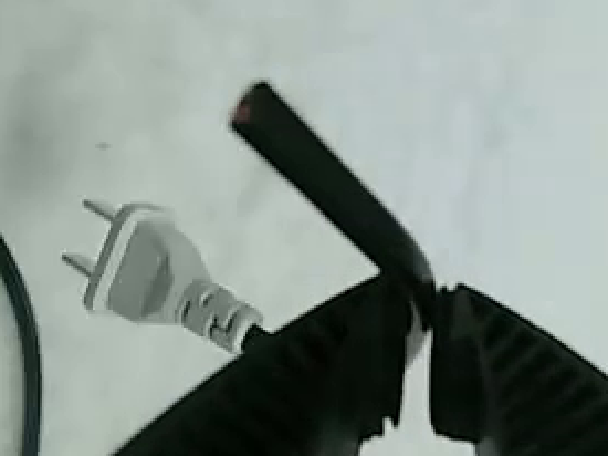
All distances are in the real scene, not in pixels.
Based on this photo, what's the distance between the point at (131, 91) and the point at (9, 275)?

5.4 centimetres

What's the length of the vector from the point at (226, 54) to the point at (40, 452)?

11.1 centimetres

How far are the point at (1, 346) and the point at (485, 83) from each other?

15.1 centimetres

How far is the point at (516, 162) from me, looking through this camera?

30.1 centimetres

How far is the point at (1, 346) from where the picture was taken?

26.0 centimetres

The point at (226, 54) is how far from the camera?

27.7 centimetres

